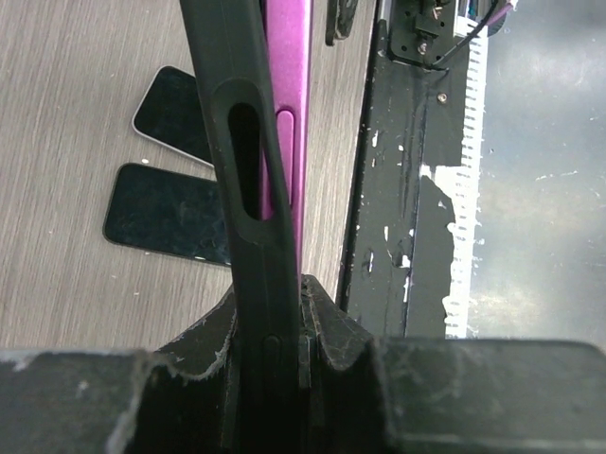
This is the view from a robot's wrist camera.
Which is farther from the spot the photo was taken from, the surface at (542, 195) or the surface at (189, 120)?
The surface at (542, 195).

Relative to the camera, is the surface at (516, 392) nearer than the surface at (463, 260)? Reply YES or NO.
YES.

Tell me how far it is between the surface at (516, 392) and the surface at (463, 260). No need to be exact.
41 centimeters.

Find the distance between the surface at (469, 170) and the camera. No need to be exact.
43 centimeters.

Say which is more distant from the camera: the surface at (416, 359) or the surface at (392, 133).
The surface at (392, 133).

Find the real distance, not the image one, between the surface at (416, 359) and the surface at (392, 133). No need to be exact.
41 centimeters.

